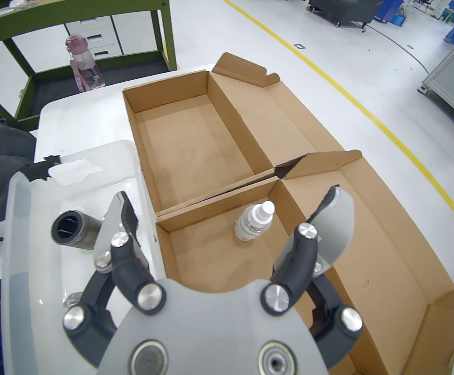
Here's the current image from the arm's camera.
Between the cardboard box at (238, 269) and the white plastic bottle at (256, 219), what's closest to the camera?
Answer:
The white plastic bottle.
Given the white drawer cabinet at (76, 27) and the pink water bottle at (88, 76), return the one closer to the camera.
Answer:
The pink water bottle.
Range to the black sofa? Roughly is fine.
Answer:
2313 millimeters.
